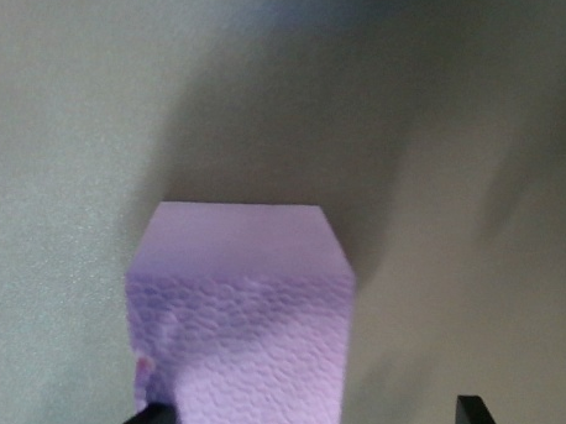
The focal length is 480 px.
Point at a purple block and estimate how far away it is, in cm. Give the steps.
Position in the image: (239, 289)
Edges: (130, 330), (347, 330)
Span in pixels = 347 − 130 = 217 px
True span ≈ 5.8 cm
Distance from the camera = focal length × true span / span in pixels = 480 × 5.8 / 217 = 12.8 cm
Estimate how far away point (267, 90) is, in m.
0.17
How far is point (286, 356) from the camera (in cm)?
13.5
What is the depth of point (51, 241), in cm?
17.2
